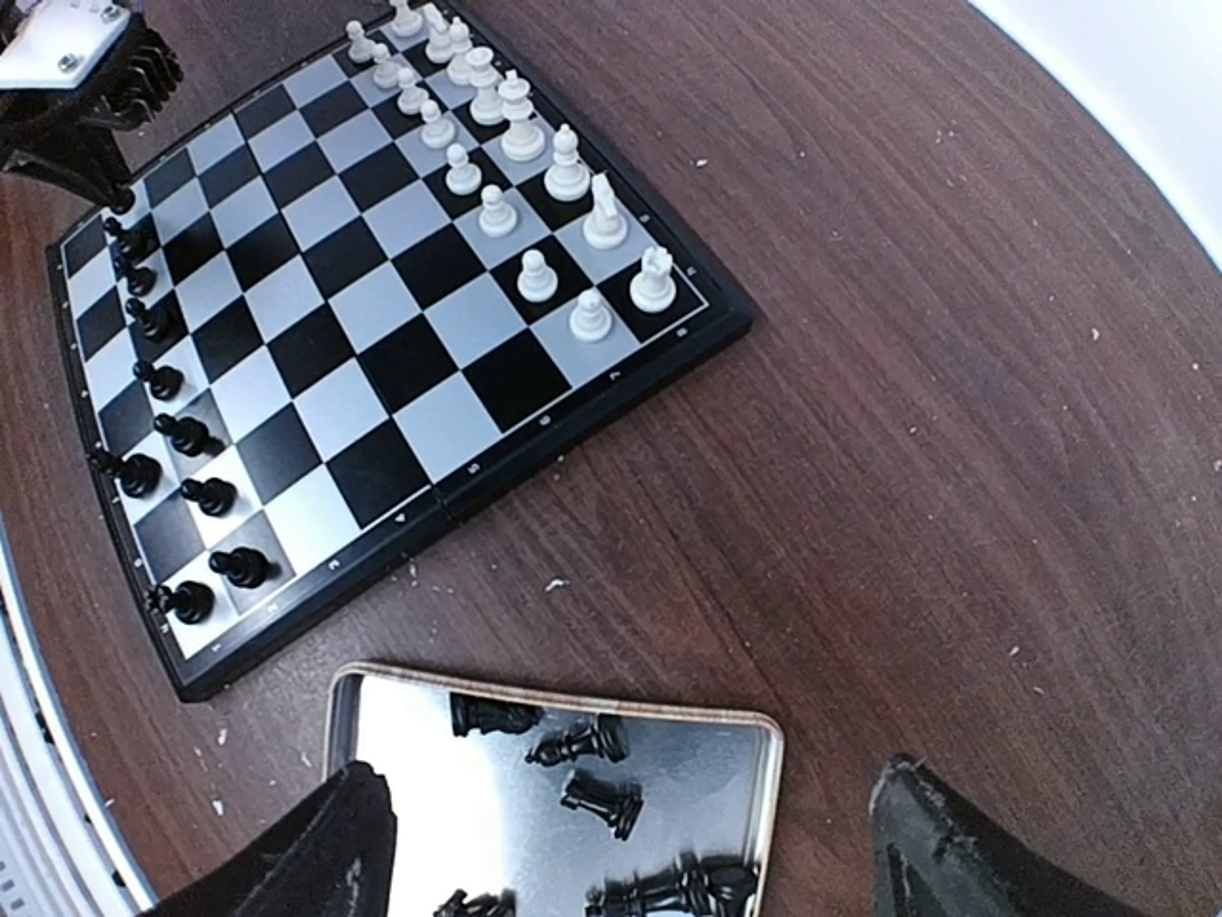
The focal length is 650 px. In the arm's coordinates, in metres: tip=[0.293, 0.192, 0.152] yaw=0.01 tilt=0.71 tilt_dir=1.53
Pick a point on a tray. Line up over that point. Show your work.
Tray: pixel (493, 788)
Where the gripper would land: (617, 718)
Gap right in the image ≈ -0.046 m
Gap up in the image ≈ -0.030 m
Image right, in the arm's axes = (cos(yaw), sin(yaw)) = (cos(0.01), sin(0.01)) = (1.000, 0.010)
Image up, in the arm's axes = (-sin(yaw), cos(yaw)) = (-0.010, 1.000)
Move = gap right × image right + gap up × image up = -0.046 × (1.000, 0.010) + (-0.030) × (-0.010, 1.000) = (-0.046, -0.030) m
Goal = tip + move = (0.293, 0.192) + (-0.046, -0.030) = (0.247, 0.162) m
Distance to move = √((-0.046)² + (-0.030)²) = 0.055 m
Already lined up (within 0.02 m)? 0.055 ≥ 0.02, so no
